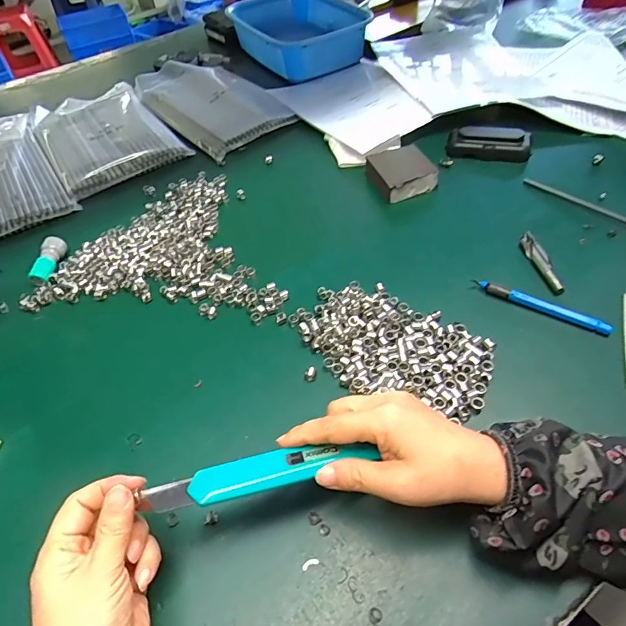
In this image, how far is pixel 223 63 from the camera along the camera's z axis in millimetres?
898

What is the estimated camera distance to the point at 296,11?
0.985 m

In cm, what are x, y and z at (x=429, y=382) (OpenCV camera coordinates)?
(9.9, 5.9, 37.3)

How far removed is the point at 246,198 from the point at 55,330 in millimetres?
284

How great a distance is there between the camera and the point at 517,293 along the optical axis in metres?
0.424

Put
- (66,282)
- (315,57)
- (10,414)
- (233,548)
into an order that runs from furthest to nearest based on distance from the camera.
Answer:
(315,57)
(66,282)
(10,414)
(233,548)

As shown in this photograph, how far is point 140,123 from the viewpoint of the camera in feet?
2.341

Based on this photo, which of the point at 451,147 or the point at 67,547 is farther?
the point at 451,147

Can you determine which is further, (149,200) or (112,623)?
(149,200)

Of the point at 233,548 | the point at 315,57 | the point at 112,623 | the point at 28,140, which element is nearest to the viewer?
the point at 112,623

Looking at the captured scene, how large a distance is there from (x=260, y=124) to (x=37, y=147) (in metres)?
0.361

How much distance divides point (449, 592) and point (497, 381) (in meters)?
0.235

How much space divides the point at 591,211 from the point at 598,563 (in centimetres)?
38.6

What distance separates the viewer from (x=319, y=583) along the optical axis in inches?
11.49

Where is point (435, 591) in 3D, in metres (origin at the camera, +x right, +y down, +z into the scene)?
(0.079, 0.179, 0.281)

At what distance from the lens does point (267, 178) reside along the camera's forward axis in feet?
2.067

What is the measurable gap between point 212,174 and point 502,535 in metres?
0.558

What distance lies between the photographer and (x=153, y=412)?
39.8 centimetres

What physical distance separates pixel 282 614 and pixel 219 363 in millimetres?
214

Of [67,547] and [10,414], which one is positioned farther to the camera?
[10,414]

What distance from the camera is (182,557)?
12.24 inches

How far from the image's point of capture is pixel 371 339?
40.6 centimetres

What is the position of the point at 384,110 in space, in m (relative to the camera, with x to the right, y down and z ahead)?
(0.109, -0.307, 0.664)
